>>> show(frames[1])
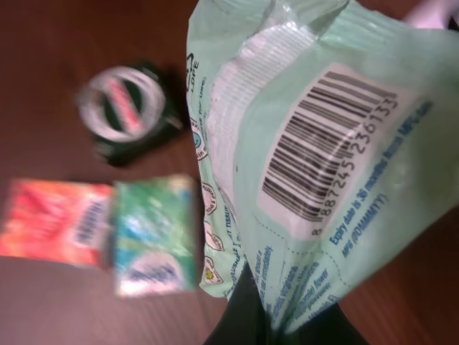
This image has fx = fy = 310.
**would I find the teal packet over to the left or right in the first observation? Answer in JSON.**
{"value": "left"}

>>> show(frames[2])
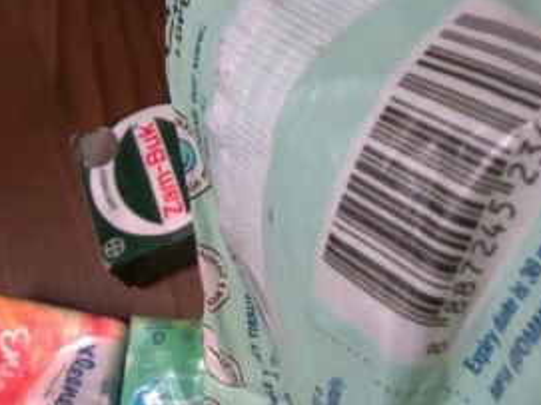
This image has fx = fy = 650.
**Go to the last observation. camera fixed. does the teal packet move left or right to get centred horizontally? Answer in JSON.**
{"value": "left"}

